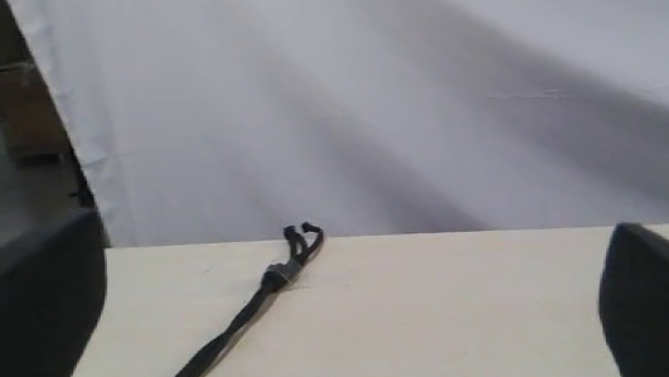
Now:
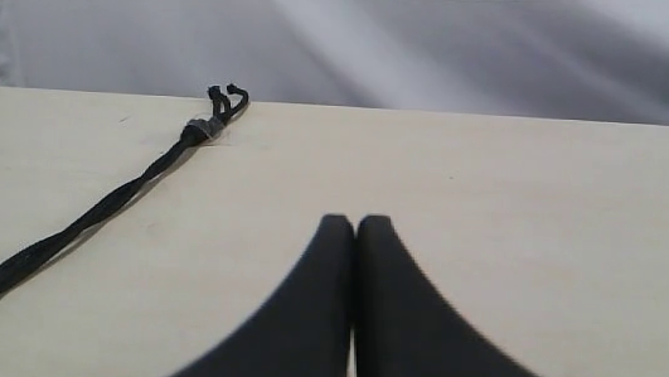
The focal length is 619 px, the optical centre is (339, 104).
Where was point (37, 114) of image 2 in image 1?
[127, 273]
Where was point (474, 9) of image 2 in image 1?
[536, 118]
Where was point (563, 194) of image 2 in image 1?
hidden
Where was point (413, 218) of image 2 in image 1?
[504, 352]
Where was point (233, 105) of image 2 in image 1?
[309, 244]
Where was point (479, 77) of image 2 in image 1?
[554, 185]
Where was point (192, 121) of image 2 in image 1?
[270, 267]
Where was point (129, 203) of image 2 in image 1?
[217, 359]
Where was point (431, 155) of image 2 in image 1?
[514, 279]
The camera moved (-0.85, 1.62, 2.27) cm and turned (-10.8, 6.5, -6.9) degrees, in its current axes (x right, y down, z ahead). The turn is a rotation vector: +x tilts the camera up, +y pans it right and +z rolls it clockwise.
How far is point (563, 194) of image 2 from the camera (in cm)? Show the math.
Match in image 1: hidden, so can't triangulate
Depth by eye ~ 56.2 cm
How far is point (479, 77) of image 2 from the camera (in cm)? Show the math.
Match in image 1: (554, 185)
Lens distortion: small
Without the rotation = (554, 185) rotated by (10.8, -6.5, 6.9) degrees = (472, 87)
Shift in y = 87 - 77 = 10 px
Pixels from centre = 87 - 104 = -17 px
Depth = (focal length * move down - pixels from centre * move ahead) / shift = (619 * 1.62 - (-17) * 2.27) / 10 = (1002.78 - (-38.59)) / 10 = 1041.37 / 10 = 104.1 cm
